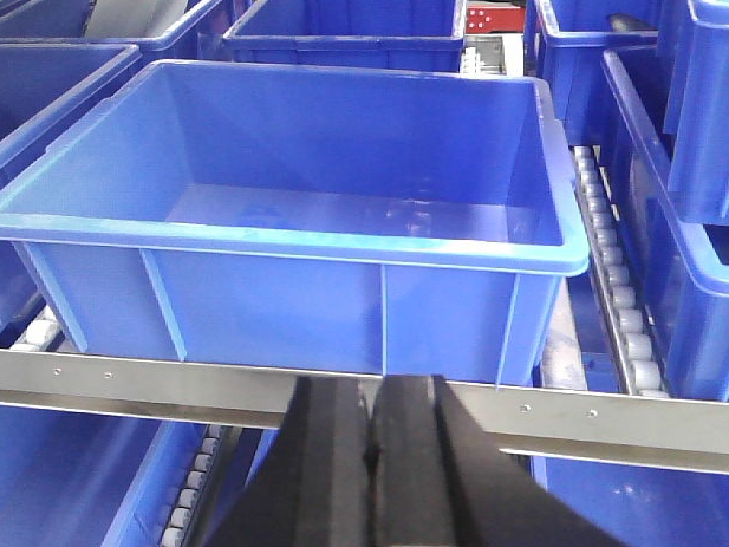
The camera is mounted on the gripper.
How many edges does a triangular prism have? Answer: Nine edges
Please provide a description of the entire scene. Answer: An empty blue plastic bin rests on a metal rack fitted with rows of small rollers. Other blue bins surround it on the sides, behind it and below. The dark fingers of a gripper extend into the view from the bottom edge.
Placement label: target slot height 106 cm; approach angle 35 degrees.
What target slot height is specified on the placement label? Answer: The specified target slot height is 106 cm.
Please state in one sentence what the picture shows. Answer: The picture shows a dark gripper in front of an empty blue plastic bin on a metal roller rack, with more blue bins around it.
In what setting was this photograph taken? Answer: A metal roller rack holding bins
quick q: point (307, 362) under 30 cm from the cam? True or false? Answer: False
